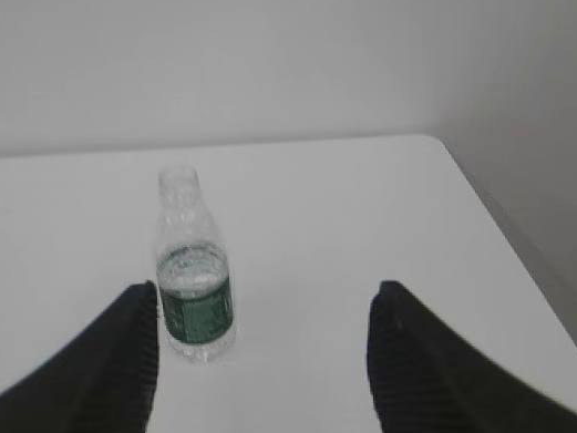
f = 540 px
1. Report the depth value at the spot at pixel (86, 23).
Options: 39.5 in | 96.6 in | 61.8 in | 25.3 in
25.3 in
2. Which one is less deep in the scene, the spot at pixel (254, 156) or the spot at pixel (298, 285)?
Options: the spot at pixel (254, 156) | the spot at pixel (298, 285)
the spot at pixel (298, 285)
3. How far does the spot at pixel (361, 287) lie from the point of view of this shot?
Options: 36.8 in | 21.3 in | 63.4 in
21.3 in
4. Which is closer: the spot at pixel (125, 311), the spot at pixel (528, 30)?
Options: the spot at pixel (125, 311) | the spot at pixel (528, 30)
the spot at pixel (125, 311)
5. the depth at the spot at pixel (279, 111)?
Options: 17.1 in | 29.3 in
29.3 in
